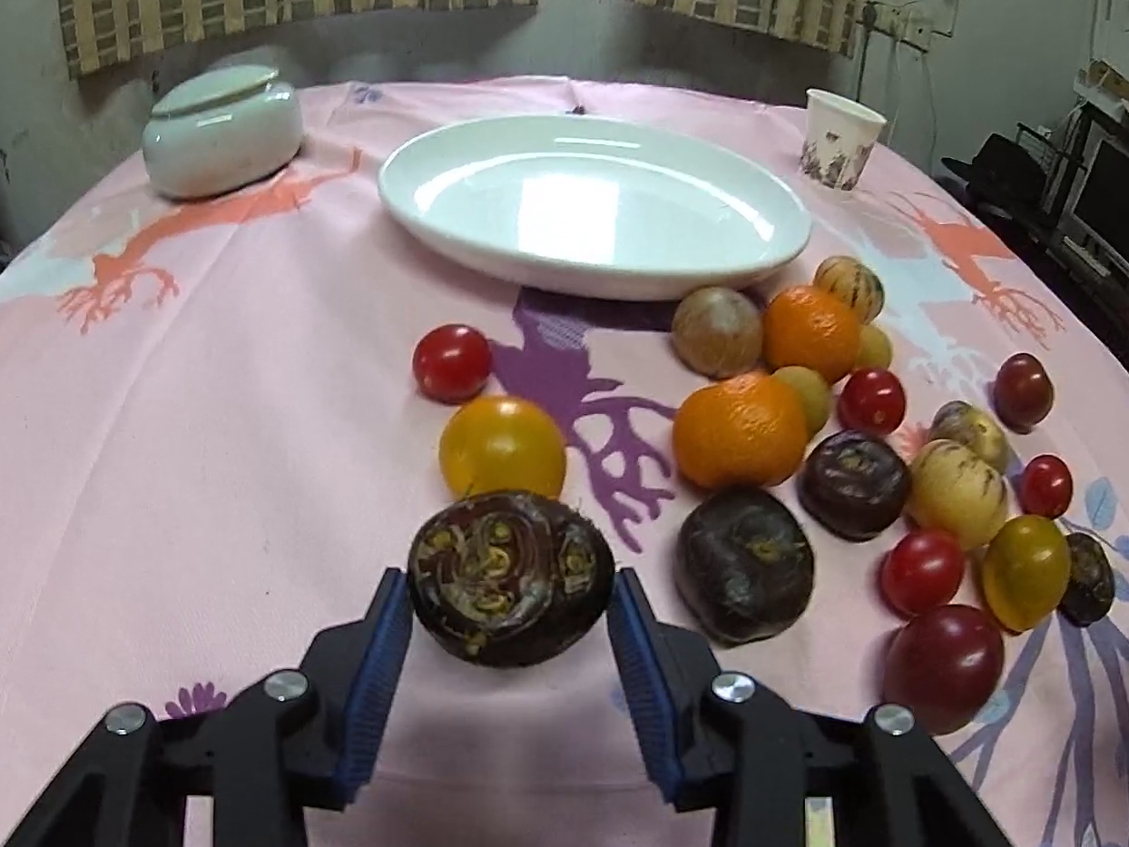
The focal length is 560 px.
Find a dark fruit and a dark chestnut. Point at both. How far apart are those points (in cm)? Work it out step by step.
Dark fruit: at (509, 576), depth ~ 10.9 cm
Dark chestnut: at (852, 478), depth ~ 16.5 cm
Difference in the image plane ~ 11.9 cm
Depth difference = 16.5 - 10.9 = 5.6 cm
Straight-line distance = sqrt(difference in the image plane**2 + depth difference**2) = sqrt(11.9**2 + 5.6**2) = 13.2 cm
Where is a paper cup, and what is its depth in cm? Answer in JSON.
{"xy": [842, 130], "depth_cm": 33.6}
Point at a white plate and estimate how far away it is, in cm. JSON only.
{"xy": [564, 203], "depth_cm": 32.2}
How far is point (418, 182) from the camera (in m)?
0.316
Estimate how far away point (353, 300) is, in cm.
25.4
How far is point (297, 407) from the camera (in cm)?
20.6
